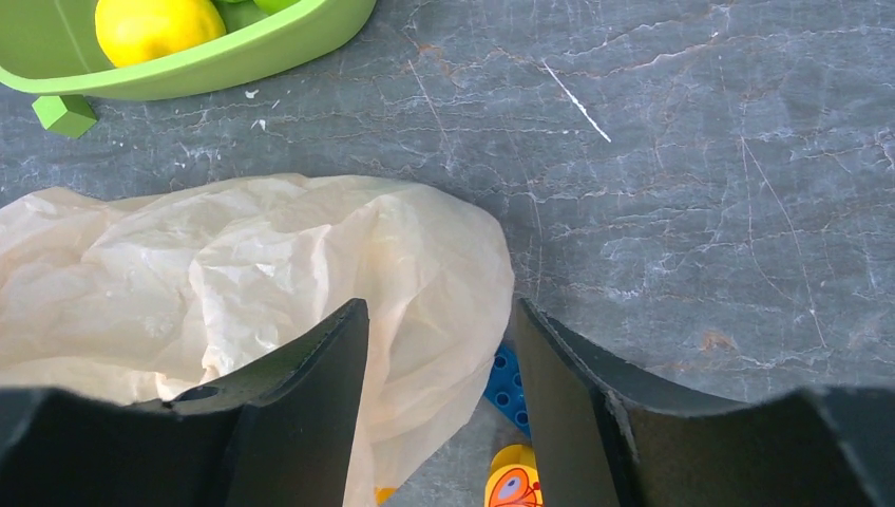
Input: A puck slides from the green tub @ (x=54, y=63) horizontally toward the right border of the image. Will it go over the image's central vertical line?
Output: yes
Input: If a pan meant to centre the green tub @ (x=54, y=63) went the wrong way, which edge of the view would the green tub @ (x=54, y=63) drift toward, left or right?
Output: left
